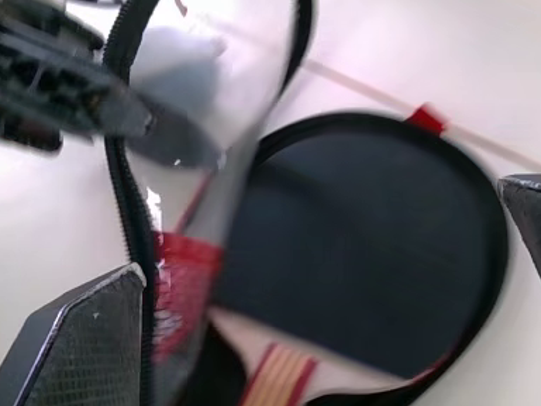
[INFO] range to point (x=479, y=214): 0.34 m
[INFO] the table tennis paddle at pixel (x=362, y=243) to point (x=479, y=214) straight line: 0.08 m
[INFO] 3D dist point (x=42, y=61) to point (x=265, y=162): 0.17 m
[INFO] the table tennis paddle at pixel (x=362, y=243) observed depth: 0.32 m
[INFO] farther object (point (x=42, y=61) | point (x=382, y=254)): Point (x=382, y=254)
